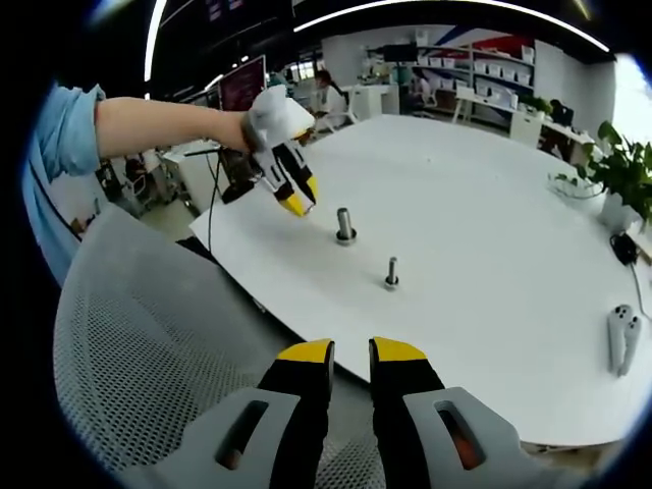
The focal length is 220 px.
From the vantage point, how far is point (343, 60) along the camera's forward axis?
326.4cm

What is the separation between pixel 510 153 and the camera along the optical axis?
0.623m

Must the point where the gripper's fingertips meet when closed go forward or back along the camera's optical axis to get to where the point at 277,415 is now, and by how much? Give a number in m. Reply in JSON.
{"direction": "back", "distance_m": 0.078}

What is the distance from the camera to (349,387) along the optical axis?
215 mm

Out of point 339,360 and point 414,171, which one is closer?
point 339,360

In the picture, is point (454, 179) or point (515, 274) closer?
point (515, 274)

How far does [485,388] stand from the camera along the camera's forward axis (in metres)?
0.174

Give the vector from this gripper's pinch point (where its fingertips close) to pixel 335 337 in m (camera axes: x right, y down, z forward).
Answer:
(-0.017, 0.066, 0.138)

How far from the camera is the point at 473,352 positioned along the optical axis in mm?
212

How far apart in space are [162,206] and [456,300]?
4.480 metres

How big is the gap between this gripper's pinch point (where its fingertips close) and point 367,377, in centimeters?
13.8

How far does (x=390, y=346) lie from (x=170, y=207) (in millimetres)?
4074

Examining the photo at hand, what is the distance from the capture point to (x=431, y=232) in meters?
0.374

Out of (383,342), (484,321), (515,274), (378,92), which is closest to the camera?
(383,342)

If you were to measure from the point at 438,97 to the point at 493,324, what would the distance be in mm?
4968

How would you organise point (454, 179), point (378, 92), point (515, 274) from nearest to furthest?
point (515, 274), point (454, 179), point (378, 92)

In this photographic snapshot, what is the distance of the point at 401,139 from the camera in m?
0.758

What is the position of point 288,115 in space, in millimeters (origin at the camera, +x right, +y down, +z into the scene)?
(-62, -157, 223)

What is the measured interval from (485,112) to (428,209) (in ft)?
15.540

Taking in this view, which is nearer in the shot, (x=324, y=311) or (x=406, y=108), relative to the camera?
(x=324, y=311)

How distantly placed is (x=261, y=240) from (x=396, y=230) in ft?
0.900

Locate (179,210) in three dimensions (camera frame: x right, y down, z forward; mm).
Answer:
(-2478, -538, 2631)

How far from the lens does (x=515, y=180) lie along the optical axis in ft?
1.560

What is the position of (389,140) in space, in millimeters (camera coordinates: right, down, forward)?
(194, -412, 760)

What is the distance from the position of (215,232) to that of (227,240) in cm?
7.2

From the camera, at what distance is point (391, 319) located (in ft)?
0.892

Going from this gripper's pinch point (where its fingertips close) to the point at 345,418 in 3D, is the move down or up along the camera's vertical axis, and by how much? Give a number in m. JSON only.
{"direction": "down", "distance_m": 0.140}
